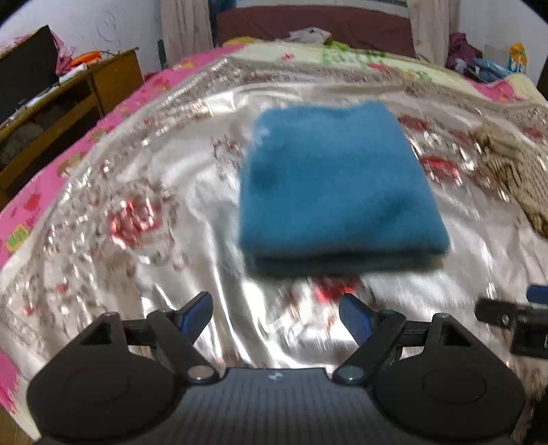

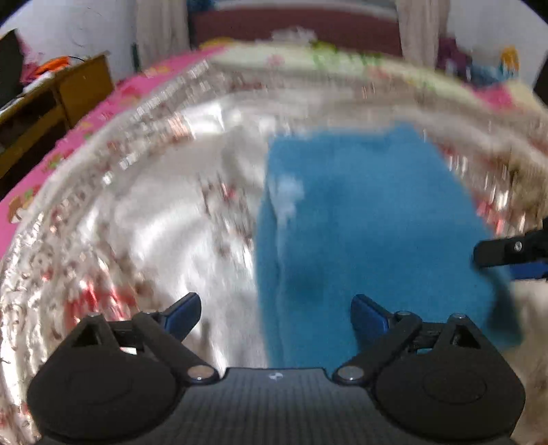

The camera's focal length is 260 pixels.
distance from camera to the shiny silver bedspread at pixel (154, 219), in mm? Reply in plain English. Estimated at 231 millimeters.
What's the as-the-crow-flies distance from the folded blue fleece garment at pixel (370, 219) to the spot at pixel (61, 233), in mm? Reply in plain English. My estimate is 340 millimeters.
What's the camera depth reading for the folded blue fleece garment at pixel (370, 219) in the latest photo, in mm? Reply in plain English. That's 173 millimeters.
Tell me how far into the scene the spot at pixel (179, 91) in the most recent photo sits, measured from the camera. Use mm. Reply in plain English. It's about 504 millimeters away.
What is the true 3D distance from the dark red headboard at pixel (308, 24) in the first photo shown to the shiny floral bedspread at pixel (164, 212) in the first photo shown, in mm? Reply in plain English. Straight line: 2001 millimeters.
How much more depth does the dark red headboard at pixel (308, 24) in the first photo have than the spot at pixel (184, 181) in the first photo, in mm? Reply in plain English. By about 1112 millimeters.
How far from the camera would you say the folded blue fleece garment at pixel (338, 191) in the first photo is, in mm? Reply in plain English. It's about 236 millimeters away.
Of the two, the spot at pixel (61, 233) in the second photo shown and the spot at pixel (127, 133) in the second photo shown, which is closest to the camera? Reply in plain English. Looks like the spot at pixel (61, 233) in the second photo shown.
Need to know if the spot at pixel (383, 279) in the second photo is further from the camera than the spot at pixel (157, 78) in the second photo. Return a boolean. false
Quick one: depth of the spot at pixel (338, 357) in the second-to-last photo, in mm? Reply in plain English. Close to 196 millimeters.
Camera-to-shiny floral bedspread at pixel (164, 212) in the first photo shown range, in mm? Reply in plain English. Approximately 296 millimeters.
